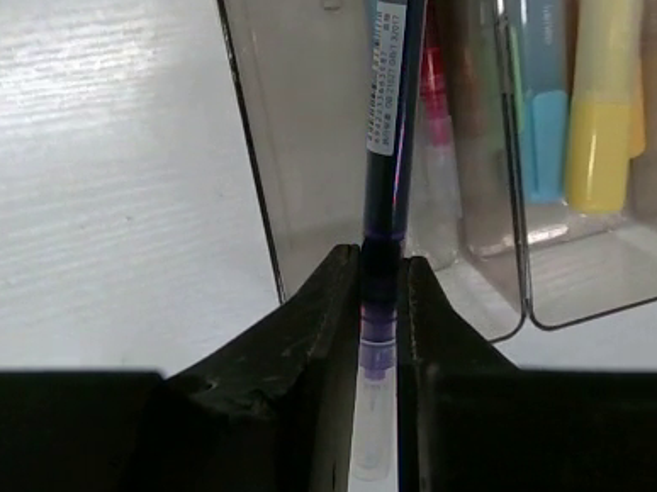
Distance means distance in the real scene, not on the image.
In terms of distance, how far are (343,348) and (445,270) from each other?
0.580ft

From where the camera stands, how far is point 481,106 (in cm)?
23.1

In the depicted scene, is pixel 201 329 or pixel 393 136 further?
pixel 201 329

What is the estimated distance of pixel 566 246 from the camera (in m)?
0.282

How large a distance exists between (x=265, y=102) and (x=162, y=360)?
107 millimetres

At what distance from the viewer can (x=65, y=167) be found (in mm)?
237

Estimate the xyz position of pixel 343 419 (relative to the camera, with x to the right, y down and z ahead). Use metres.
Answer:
(0.003, 0.027, 0.108)

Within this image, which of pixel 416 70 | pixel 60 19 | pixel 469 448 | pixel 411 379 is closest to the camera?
pixel 469 448

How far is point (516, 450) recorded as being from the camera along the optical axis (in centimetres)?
3.1

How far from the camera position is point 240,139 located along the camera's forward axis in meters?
0.243

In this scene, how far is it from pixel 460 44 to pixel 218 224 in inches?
4.34

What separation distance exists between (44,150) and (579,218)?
0.685 feet

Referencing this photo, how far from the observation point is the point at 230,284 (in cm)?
26.2

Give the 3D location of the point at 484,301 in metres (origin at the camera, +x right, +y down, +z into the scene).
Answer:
(0.067, 0.023, 0.283)

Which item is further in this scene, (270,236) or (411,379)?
(270,236)

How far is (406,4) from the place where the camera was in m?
0.120

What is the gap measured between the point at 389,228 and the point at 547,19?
0.136m

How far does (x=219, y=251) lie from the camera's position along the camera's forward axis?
25.7 cm

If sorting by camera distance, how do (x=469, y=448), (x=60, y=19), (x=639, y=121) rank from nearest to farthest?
(x=469, y=448)
(x=60, y=19)
(x=639, y=121)

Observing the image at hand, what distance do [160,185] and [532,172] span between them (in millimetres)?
137

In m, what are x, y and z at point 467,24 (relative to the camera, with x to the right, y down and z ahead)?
(0.048, -0.077, 0.222)

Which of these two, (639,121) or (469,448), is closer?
(469,448)

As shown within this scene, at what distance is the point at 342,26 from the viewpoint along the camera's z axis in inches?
9.25
